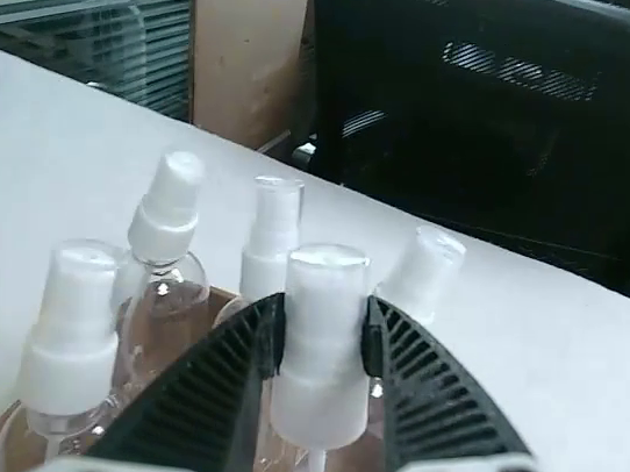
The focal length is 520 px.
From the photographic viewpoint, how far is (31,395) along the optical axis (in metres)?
0.134

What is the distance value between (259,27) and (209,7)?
169 mm

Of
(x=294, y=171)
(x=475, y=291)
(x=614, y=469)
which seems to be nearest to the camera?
(x=614, y=469)

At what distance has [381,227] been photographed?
0.425m

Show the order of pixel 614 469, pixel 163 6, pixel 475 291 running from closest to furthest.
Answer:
pixel 614 469
pixel 475 291
pixel 163 6

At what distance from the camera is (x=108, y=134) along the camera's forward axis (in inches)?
18.71

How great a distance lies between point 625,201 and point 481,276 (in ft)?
0.541

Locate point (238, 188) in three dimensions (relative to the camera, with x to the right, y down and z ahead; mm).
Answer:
(-63, -39, 437)

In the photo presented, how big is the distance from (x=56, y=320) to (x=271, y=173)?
0.342 metres

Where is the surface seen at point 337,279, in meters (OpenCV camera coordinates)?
(0.006, 0.011, 0.130)

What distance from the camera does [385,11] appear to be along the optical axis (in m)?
0.459

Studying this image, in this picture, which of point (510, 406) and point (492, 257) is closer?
point (510, 406)

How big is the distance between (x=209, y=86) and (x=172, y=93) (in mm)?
90

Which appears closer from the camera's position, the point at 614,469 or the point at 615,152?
the point at 614,469

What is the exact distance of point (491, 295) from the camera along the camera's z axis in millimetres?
377

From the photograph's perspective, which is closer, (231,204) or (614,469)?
(614,469)

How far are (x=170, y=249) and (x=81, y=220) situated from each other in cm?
21.3

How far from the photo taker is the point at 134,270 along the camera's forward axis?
0.203 m

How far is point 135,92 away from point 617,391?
98.2 cm

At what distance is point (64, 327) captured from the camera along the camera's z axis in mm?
130

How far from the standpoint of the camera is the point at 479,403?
9.4 centimetres

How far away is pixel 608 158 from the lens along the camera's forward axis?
427 mm

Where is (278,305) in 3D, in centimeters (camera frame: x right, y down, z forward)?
(-0.9, 1.8, 13.4)
